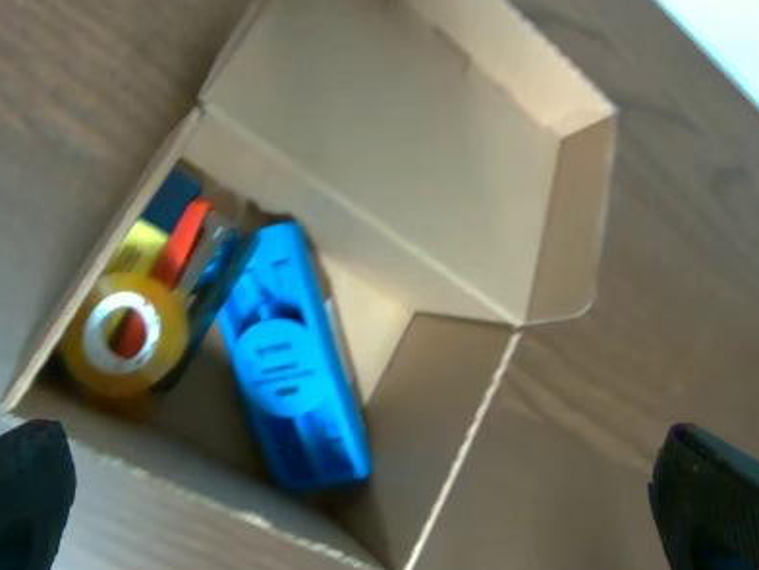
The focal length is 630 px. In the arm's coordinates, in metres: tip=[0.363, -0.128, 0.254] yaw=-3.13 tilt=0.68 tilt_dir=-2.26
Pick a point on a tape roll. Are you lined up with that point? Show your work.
Tape roll: pixel (114, 371)
Where the gripper would land if lowered vertically: (133, 322)
Offset right in the picture ≈ -0.007 m
Offset up in the picture ≈ -0.023 m
Picture right, in the arm's axes = (cos(yaw), sin(yaw)) = (cos(-3.13), sin(-3.13)) = (-1.000, -0.012)
Picture up, in the arm's axes = (-sin(yaw), cos(yaw)) = (0.012, -1.000)
Move = offset right × picture right + offset up × picture up = -0.007 × (-1.000, -0.012) + (-0.023) × (0.012, -1.000) = (0.007, 0.023) m
Target = tip + move = (0.363, -0.128) + (0.007, 0.023) = (0.370, -0.105) m
Distance to move = √(0.007² + 0.023²) = 0.024 m
Lined up (within 0.02 m)? 0.024 ≥ 0.02, so no
